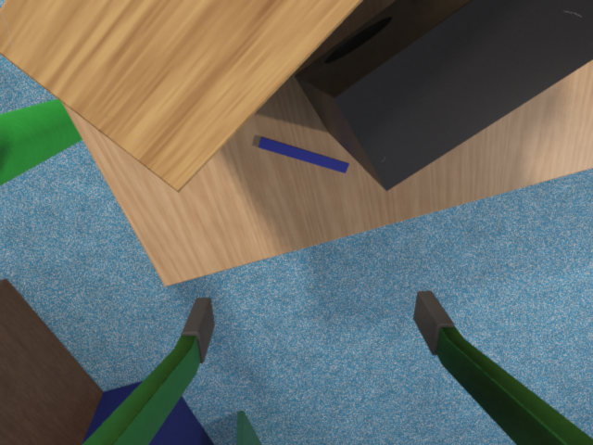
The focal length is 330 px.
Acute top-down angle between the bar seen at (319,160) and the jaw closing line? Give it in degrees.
20 deg.
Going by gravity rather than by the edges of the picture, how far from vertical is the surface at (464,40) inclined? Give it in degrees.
90 deg.
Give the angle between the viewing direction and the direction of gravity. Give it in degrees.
29 deg.
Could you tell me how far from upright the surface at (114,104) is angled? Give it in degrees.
90 deg.
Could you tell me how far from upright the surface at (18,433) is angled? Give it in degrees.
0 deg.
